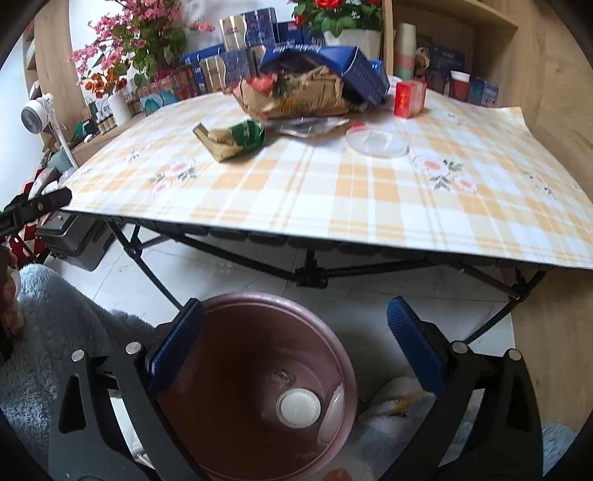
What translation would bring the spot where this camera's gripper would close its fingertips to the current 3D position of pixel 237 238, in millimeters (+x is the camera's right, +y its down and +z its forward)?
(-42, -36, 27)

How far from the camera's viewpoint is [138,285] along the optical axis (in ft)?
2.350

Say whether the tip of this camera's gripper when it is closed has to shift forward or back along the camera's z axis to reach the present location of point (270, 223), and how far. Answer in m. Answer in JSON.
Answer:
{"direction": "forward", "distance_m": 0.020}

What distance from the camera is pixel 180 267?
2.508ft

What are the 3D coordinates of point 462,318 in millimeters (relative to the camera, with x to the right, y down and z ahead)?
(504, 249, 527)

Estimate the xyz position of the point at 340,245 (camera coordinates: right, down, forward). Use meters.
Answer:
(0.026, 0.005, 0.137)

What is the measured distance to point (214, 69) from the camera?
2.254 ft

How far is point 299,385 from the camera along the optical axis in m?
0.366

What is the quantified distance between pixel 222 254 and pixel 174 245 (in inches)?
25.88

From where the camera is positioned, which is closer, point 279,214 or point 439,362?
point 439,362

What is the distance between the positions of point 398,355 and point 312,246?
1.771 feet

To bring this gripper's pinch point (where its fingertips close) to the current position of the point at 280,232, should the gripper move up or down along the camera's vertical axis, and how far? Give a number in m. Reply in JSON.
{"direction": "up", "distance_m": 0.039}

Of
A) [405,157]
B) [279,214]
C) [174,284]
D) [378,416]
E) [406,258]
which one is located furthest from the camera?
[174,284]

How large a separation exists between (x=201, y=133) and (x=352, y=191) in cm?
14.5

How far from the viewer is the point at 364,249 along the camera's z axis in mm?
135

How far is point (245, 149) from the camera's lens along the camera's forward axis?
0.704ft

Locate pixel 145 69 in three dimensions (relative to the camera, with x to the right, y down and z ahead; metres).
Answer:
(-0.765, -0.846, 0.714)

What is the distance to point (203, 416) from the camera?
257 millimetres

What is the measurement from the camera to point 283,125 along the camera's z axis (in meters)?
0.229

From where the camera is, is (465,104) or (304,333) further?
(465,104)

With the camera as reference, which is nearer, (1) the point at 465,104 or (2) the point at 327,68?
(2) the point at 327,68

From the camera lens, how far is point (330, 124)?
8.58 inches

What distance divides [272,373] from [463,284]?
651 mm

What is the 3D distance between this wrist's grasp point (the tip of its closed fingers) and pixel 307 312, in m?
0.151

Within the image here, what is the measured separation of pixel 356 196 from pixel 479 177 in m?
0.147

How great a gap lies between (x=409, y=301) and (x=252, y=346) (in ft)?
1.570

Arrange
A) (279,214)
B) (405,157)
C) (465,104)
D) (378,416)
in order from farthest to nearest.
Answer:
(465,104) → (378,416) → (405,157) → (279,214)
